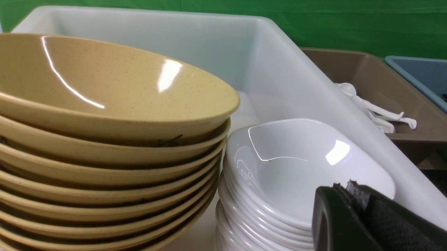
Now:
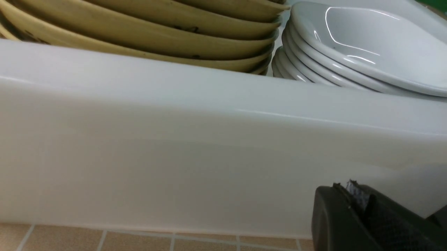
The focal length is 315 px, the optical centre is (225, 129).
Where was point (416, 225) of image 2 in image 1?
on the gripper
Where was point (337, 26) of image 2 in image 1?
[274, 141]
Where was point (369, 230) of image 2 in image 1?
on the gripper
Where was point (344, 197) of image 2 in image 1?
on the gripper
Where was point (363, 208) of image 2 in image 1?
on the gripper
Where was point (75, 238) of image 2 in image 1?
out of view
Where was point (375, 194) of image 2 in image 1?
on the gripper
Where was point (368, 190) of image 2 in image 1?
on the gripper
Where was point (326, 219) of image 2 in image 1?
on the gripper
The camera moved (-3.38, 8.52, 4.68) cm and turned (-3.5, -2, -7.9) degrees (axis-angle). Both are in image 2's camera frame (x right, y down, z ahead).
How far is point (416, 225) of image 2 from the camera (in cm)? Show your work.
In image 1: it moves with the camera, so can't triangulate
Depth by eye ≈ 8.9 cm
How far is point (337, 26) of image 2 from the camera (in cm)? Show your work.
In image 1: (274, 141)
Lens distortion: small
Without the rotation = (274, 141) rotated by (3.5, 2, 7.9) degrees = (284, 129)
Shift in y = 129 − 26 = 103 px
Pixels from centre = 129 − 129 = 0 px
Depth = (focal length × move down − pixels from centre × move ahead) ÷ shift = (315 × 8.52 − 0 × 4.68) ÷ 103 = (2683.8 − 0) ÷ 103 = 2683.8 ÷ 103 = 26.1 cm
